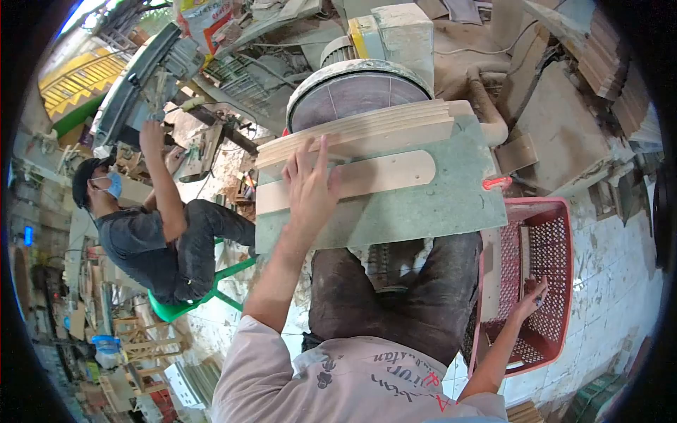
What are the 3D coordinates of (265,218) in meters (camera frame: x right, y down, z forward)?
(-0.160, 0.004, 0.448)

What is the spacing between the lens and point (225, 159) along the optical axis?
142.7cm

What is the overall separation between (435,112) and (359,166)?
6.91 inches

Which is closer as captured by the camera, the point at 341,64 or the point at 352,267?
the point at 341,64

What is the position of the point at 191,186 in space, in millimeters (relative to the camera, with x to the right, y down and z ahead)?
(-1230, -248, 1485)

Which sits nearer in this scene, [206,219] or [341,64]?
[341,64]

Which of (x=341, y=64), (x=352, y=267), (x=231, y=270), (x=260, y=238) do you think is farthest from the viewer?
(x=231, y=270)

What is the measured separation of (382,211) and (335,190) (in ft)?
0.305

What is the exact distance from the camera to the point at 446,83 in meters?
0.983

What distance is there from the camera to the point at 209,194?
1450mm

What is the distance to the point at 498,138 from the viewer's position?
0.468 meters

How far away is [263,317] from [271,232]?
0.182m

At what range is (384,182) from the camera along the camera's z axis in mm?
384

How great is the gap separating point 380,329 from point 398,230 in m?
0.222

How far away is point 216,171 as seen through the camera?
56.44 inches

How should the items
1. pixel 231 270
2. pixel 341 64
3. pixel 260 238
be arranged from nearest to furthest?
pixel 341 64 < pixel 260 238 < pixel 231 270

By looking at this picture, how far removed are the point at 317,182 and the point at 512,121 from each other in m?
1.127

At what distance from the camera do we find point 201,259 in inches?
27.57

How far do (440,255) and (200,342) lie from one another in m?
1.728

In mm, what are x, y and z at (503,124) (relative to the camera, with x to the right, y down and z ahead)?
(563, -317, 539)

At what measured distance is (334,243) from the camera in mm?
402

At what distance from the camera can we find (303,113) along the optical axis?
36.8 cm
